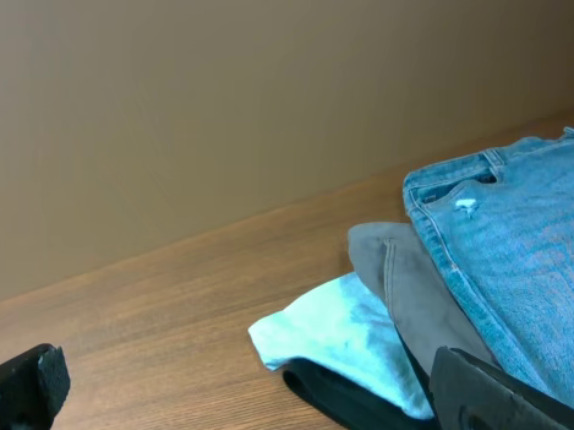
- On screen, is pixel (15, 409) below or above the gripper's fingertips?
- below
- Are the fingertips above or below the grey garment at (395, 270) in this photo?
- below
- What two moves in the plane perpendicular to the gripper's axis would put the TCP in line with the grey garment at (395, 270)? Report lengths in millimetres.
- 114 mm right, 95 mm down
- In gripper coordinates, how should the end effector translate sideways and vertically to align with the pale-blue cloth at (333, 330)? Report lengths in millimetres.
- 72 mm right, 161 mm down
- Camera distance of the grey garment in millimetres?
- 312 mm
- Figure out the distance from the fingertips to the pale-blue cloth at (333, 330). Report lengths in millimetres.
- 269 mm
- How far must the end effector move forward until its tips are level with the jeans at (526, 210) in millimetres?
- 234 mm
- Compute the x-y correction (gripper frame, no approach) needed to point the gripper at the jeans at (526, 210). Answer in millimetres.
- 231 mm right, 59 mm down
